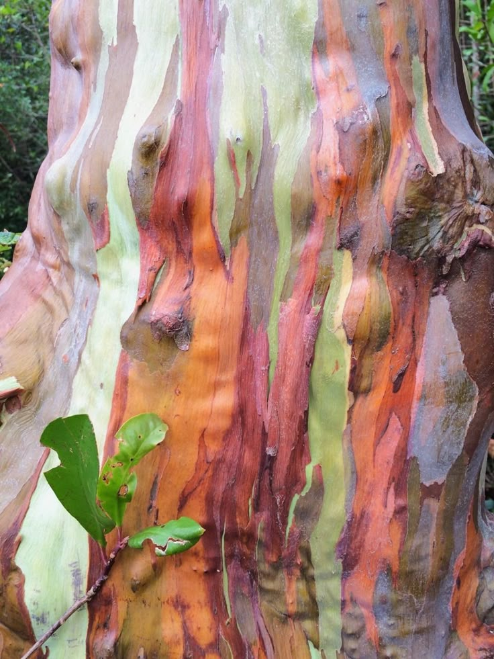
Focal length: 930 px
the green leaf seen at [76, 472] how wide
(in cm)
4.7 cm
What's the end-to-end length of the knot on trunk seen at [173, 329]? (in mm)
41 mm
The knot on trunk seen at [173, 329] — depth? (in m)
0.888 m
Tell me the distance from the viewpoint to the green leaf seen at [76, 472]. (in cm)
83.1 cm
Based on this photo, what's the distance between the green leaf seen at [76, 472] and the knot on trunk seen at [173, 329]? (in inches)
6.4 in
